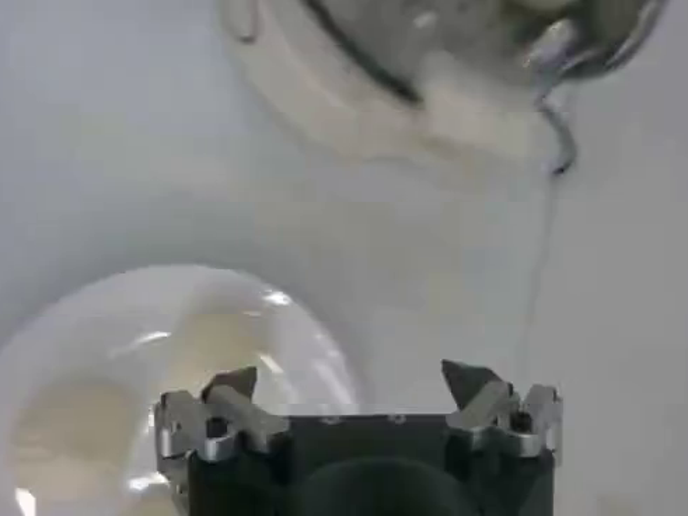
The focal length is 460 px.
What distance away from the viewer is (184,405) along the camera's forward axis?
13.3 cm

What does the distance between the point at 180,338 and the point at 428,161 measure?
30.5cm

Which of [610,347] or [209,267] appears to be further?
[610,347]

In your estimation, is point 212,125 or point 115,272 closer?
point 115,272

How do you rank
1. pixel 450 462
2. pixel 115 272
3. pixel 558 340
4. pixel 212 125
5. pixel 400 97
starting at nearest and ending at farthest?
pixel 450 462, pixel 400 97, pixel 115 272, pixel 212 125, pixel 558 340

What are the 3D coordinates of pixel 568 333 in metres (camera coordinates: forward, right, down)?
(0.493, 0.240, 0.080)

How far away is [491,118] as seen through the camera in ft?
0.895

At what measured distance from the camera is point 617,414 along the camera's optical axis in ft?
1.378

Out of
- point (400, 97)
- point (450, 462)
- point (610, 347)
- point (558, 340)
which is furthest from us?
point (558, 340)

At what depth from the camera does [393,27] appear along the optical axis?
0.878 feet

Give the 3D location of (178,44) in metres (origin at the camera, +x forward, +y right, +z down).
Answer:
(0.383, -0.140, -0.181)

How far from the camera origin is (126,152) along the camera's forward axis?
359 mm

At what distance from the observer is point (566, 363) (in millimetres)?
482

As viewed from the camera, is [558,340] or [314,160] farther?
[558,340]

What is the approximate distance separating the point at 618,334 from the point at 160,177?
444 mm

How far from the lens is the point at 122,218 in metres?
0.354

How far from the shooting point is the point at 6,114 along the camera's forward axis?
0.324 m

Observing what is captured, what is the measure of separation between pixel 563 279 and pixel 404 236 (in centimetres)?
19.9

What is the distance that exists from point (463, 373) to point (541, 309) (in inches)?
16.15

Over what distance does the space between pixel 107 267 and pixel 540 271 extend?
46.5cm

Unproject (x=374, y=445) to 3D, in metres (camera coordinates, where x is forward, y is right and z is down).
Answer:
(0.123, 0.008, 0.051)

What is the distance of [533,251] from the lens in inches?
21.68

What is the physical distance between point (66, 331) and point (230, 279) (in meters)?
0.122
